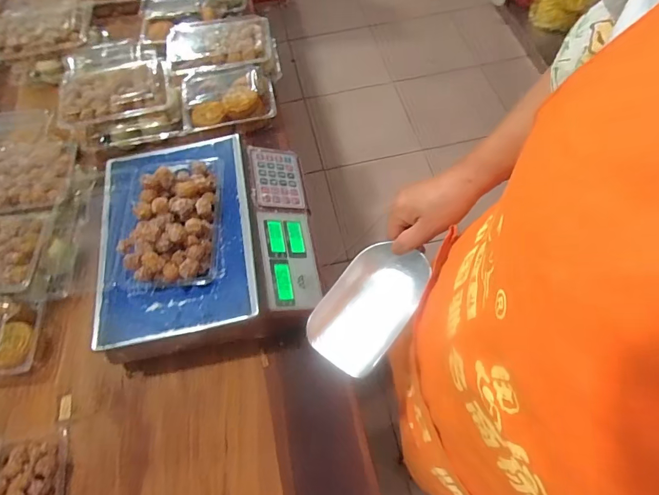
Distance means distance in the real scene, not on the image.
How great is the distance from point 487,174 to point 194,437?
541mm

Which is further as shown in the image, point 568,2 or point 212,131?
point 568,2

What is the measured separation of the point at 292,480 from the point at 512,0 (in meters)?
2.056

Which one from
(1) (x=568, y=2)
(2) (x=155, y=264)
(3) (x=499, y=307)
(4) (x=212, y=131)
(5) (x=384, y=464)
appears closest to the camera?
(3) (x=499, y=307)

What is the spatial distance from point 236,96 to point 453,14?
1.517 meters

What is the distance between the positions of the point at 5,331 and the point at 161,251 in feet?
0.933

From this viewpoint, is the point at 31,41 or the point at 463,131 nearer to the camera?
the point at 31,41

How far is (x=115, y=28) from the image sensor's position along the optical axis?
98.0 cm

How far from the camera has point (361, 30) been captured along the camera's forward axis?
6.170 feet

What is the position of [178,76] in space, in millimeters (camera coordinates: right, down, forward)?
(-304, -344, 825)

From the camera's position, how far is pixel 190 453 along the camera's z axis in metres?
0.593

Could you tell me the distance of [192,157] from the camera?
2.260ft

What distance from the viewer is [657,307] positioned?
13.0 cm

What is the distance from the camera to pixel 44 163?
2.274 feet

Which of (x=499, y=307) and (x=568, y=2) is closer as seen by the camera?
(x=499, y=307)

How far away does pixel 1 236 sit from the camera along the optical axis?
62.3 cm

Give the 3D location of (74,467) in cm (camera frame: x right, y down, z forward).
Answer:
(-35.6, 30.7, 57.0)

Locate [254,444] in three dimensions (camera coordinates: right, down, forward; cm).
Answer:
(-11.2, 29.2, 60.6)

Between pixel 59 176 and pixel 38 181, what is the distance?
1.30 inches

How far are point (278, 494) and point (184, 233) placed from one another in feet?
1.262

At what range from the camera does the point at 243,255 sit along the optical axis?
60.9cm

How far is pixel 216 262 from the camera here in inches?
23.16

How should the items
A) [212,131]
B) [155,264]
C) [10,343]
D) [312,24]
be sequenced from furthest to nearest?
[312,24] → [212,131] → [10,343] → [155,264]
